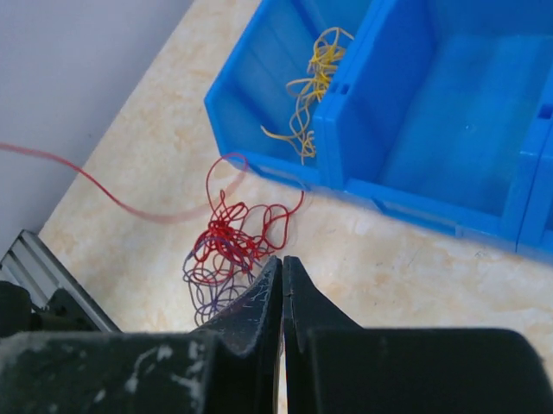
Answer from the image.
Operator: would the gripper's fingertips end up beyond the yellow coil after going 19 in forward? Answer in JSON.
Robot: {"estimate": true}
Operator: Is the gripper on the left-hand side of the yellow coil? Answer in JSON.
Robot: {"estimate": true}
